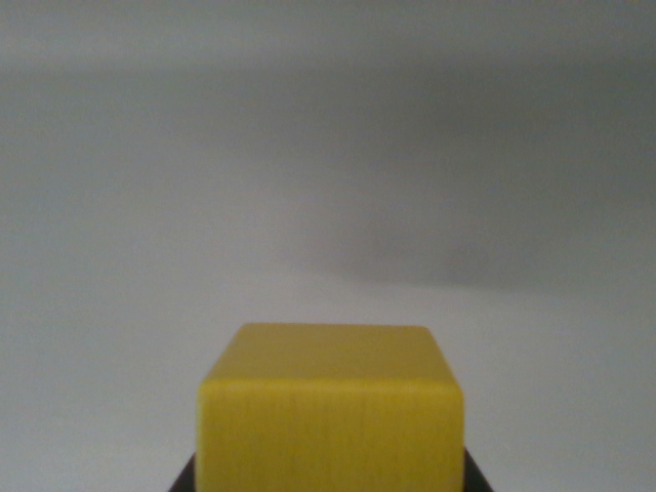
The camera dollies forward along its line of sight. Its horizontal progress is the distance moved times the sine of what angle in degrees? 7
